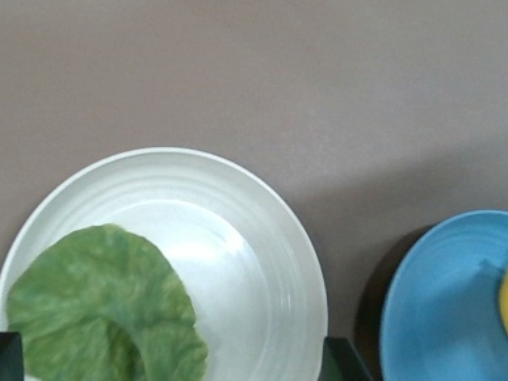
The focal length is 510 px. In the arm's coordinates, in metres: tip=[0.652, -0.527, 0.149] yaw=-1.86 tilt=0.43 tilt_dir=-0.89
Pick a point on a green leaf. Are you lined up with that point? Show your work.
Green leaf: at (100, 308)
Where the gripper would land: (130, 338)
Offset right in the image ≈ -0.017 m
Offset up in the image ≈ 0.017 m
Image right, in the arm's axes = (cos(yaw), sin(yaw)) = (cos(-1.86), sin(-1.86)) = (-0.285, -0.958)
Image up, in the arm's axes = (-sin(yaw), cos(yaw)) = (0.958, -0.285)
Move = offset right · image right + offset up · image up = -0.017 · (-0.285, -0.958) + 0.017 · (0.958, -0.285) = (0.021, 0.011) m
Target = tip + move = (0.652, -0.527) + (0.021, 0.011) = (0.673, -0.516) m
Distance to move = √(0.021² + 0.011²) = 0.024 m
Lined up (within 0.02 m)? 0.024 ≥ 0.02, so no
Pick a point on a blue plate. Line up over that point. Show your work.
Blue plate: at (450, 359)
Where the gripper would land: (130, 338)
Offset right in the image ≈ 0.223 m
Offset up in the image ≈ -0.023 m
Image right, in the arm's axes = (cos(yaw), sin(yaw)) = (cos(-1.86), sin(-1.86)) = (-0.285, -0.958)
Image up, in the arm's axes = (-sin(yaw), cos(yaw)) = (0.958, -0.285)
Move = offset right · image right + offset up · image up = 0.223 · (-0.285, -0.958) + (-0.023) · (0.958, -0.285) = (-0.086, -0.207) m
Target = tip + move = (0.652, -0.527) + (-0.086, -0.207) = (0.566, -0.734) m
Distance to move = √((-0.086)² + (-0.207)²) = 0.224 m
Lined up before moving (within 0.02 m)? 0.224 ≥ 0.02, so no
